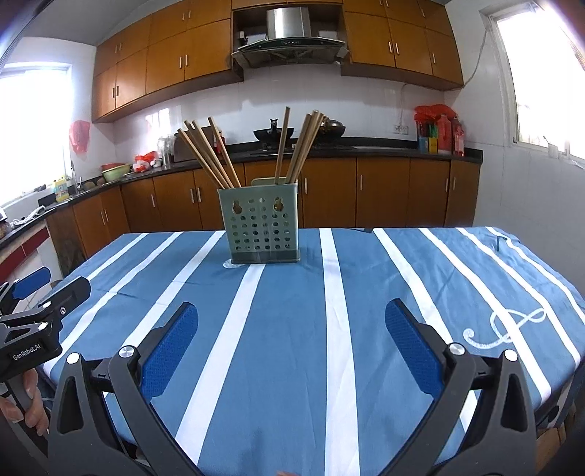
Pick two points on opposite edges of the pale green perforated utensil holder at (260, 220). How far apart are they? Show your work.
Actual span ~ 12.6 cm
Edges: (223, 222), (297, 219)
Apparent span = sqrt((297 - 223)**2 + (222 - 219)**2) = 74 px
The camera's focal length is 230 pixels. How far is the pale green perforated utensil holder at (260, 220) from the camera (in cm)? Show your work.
Depth = focal length * actual span / apparent span = 230 * 12.6 / 74 = 39.2 cm
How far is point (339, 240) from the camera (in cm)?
47.9
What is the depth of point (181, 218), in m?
1.585
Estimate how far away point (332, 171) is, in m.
1.438
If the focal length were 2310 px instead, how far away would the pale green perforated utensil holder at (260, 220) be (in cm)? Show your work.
Depth = focal length * actual span / apparent span = 2310 * 12.6 / 74 = 393.3 cm
